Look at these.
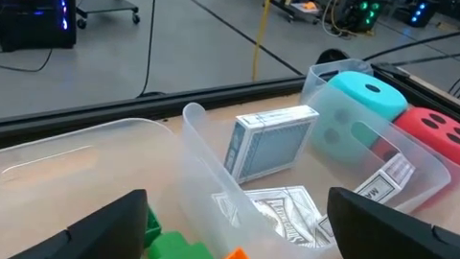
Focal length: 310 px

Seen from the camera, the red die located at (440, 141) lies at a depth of 30.0cm.
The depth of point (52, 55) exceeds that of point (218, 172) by 181.9cm.
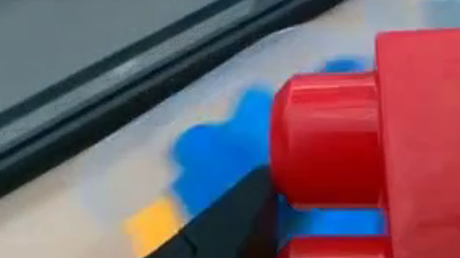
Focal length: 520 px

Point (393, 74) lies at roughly 8.7cm from the camera.
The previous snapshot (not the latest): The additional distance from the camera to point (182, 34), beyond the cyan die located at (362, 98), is 254.0cm.
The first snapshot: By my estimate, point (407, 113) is 33.5cm from the camera.
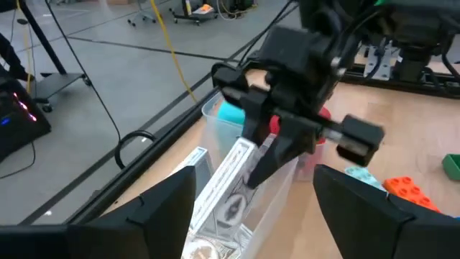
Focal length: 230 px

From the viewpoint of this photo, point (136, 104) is 226.2cm away.
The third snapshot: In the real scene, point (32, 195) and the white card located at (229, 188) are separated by 185.7cm, point to point.
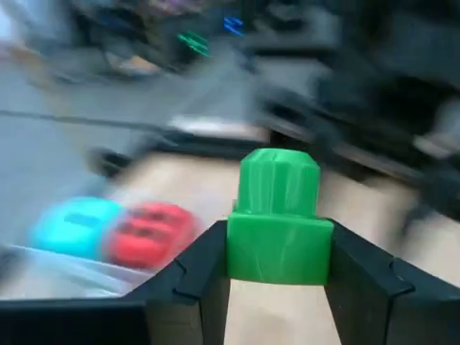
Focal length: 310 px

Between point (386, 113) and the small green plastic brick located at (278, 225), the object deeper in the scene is point (386, 113).
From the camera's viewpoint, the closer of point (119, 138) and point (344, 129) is point (344, 129).
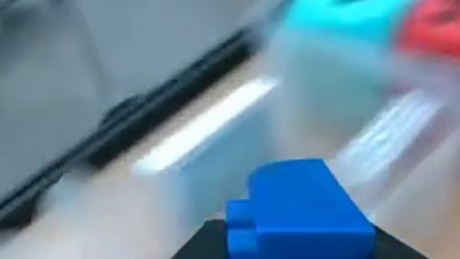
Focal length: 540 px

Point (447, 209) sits 31.5cm from the camera.
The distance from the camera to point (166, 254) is 32.6cm.
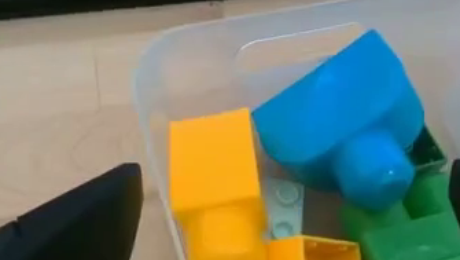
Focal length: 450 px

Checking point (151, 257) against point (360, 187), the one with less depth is point (360, 187).
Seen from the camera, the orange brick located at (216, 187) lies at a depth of 15.4cm.
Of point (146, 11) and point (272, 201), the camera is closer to point (272, 201).
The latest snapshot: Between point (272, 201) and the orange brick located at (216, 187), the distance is 5.0cm.
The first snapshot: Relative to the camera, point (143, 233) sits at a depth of 9.7cm.
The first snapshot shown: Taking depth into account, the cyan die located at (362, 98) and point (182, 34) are 273.5cm apart.
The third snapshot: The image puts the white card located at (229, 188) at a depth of 20.9cm.
